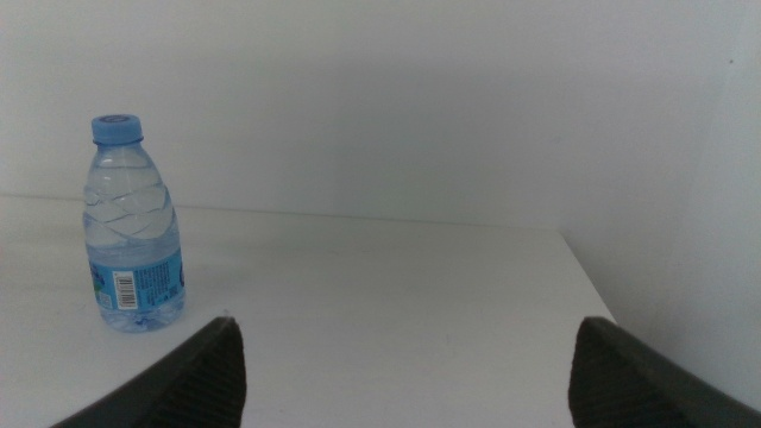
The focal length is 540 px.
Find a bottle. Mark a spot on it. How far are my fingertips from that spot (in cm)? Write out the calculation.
Where the fingertips would meet: at (405, 361), depth ≈ 11.9 cm
Bottle: at (127, 218), depth ≈ 39.0 cm
Forward = object depth − fingertip depth = 39.0 − 11.9 = 27.1 cm
Right of the fingertips ≈ -18.4 cm
Down from the fingertips ≈ -3.1 cm
Straight-line distance = √(forward² + right² + down²) = √(27.1² + (-18.4)² + (-3.1)²) = 32.9 cm
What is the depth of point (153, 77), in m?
0.592
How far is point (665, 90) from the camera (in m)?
0.582
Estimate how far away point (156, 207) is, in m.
0.404
